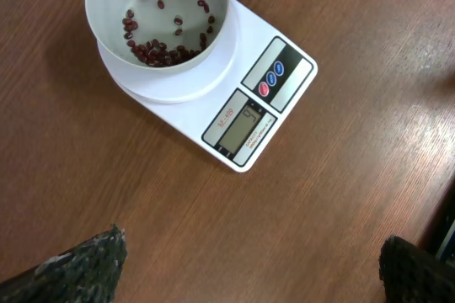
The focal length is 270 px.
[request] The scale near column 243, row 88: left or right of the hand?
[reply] left
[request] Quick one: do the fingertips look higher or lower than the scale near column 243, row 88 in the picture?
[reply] lower
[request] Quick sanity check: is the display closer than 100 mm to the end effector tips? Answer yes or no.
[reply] no
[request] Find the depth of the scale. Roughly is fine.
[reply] 297 mm
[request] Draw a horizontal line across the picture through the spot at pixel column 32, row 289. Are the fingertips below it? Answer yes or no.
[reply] no
